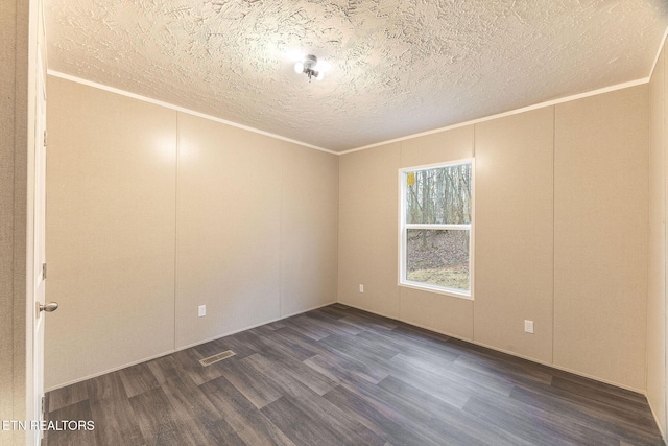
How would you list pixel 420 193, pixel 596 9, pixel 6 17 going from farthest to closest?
pixel 420 193
pixel 596 9
pixel 6 17

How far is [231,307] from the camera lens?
3176 millimetres

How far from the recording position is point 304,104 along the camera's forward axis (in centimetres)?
267

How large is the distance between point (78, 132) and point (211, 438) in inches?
101

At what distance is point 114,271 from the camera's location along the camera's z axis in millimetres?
2389

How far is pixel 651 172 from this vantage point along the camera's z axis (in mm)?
2037

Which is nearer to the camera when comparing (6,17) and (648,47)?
(6,17)

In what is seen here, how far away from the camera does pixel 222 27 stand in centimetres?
162

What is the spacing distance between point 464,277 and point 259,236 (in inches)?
102

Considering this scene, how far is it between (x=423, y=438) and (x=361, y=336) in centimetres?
149

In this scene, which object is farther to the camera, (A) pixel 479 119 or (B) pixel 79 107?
(A) pixel 479 119

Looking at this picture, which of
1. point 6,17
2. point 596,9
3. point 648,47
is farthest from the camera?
point 648,47

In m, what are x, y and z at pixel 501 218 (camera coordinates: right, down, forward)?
(1.78, -0.04, 2.83)

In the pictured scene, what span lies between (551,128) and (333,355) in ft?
10.0

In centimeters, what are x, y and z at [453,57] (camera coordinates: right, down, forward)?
(84, -116, 188)

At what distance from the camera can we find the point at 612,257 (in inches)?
88.0

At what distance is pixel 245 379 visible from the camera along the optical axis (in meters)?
2.31

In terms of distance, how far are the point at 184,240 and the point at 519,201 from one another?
3.49 metres

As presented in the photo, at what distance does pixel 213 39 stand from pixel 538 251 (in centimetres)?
325

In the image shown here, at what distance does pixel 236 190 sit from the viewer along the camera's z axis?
3225 millimetres

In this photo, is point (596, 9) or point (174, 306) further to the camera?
point (174, 306)

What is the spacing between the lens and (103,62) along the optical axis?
1987mm

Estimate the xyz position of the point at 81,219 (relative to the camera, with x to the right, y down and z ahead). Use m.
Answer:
(-2.11, -0.03, 2.23)
